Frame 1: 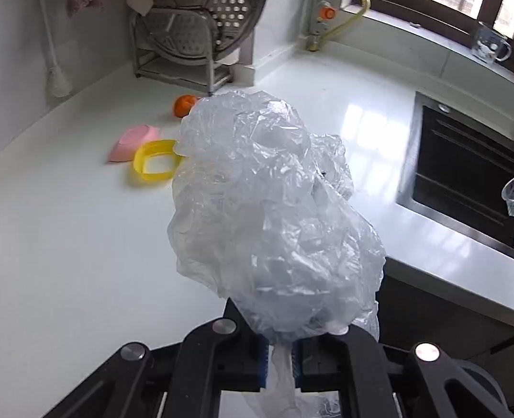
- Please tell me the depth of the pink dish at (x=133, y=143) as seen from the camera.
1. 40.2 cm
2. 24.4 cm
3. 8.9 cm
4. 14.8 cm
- 1
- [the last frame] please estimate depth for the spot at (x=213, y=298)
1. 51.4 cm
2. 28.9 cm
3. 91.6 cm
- 2
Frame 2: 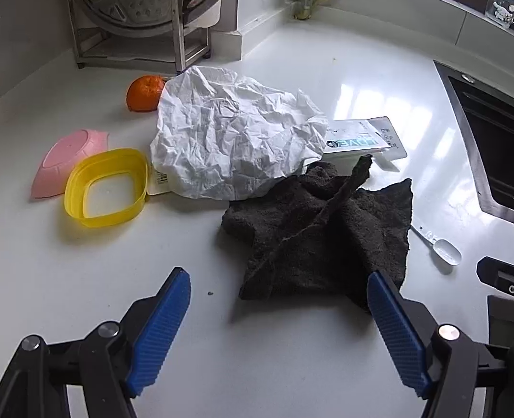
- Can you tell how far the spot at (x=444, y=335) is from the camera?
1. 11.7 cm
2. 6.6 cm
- 2
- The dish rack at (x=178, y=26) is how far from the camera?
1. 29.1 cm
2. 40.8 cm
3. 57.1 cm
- 1
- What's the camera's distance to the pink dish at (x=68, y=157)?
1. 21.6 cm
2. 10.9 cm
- 1
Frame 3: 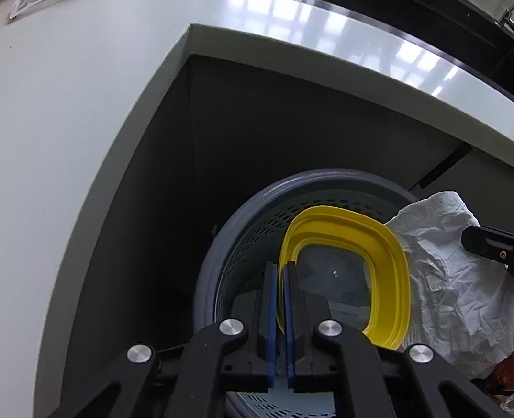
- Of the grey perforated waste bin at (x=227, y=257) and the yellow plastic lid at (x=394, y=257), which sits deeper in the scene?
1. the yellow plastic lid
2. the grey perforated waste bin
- 2
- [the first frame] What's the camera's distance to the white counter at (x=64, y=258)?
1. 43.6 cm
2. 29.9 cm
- 2
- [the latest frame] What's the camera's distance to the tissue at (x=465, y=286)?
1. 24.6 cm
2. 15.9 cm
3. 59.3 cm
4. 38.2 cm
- 2
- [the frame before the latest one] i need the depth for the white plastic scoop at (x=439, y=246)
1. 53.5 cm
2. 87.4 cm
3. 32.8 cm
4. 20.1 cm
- 4
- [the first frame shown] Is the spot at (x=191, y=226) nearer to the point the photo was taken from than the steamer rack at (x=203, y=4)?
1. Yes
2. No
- 1
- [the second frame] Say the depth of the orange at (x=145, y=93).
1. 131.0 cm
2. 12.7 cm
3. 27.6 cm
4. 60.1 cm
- 3
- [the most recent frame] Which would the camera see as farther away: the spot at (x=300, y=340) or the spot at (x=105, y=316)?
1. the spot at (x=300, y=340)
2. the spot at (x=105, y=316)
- 2
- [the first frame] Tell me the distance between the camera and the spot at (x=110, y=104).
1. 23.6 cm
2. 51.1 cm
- 2
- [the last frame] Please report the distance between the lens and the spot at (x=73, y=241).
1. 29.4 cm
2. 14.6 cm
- 2
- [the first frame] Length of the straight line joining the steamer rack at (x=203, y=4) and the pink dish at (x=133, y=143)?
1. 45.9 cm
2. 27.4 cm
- 2
